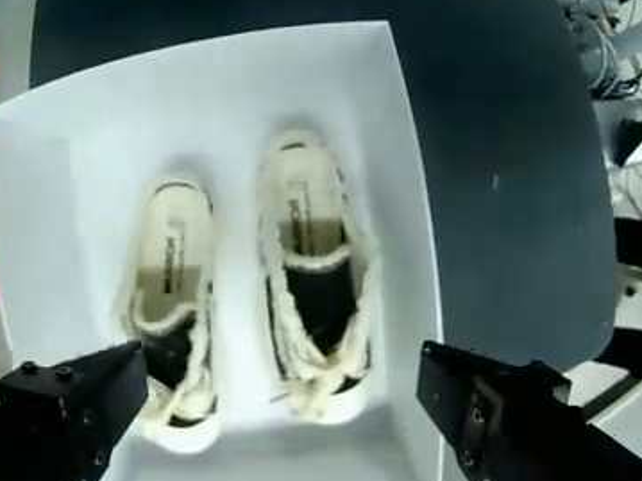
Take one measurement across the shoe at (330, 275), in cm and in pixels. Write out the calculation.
Real size ≈ 8.0 cm
Opposite edges: (266, 283), (378, 270)
Apparent size = sqrt((378 - 266)^2 + (283 - 270)^2) = 113 px
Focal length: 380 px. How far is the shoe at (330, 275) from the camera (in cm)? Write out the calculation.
Depth = focal length * real size / apparent size = 380 * 8.0 / 113 = 26.9 cm
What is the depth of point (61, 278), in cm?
30.0
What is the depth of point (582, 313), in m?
0.368
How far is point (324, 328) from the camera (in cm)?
28.1
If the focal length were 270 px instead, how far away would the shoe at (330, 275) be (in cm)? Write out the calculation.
Depth = focal length * real size / apparent size = 270 * 8.0 / 113 = 19.1 cm
